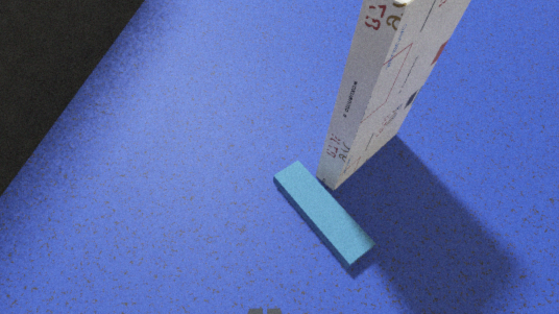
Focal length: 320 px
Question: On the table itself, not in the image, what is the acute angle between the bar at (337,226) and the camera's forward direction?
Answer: 41°.

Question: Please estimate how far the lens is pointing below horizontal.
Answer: 55°.

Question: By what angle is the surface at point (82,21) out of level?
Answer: 90°.

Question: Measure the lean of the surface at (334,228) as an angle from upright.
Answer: 90°.

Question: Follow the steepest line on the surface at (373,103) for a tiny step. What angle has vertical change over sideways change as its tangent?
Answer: 90°.

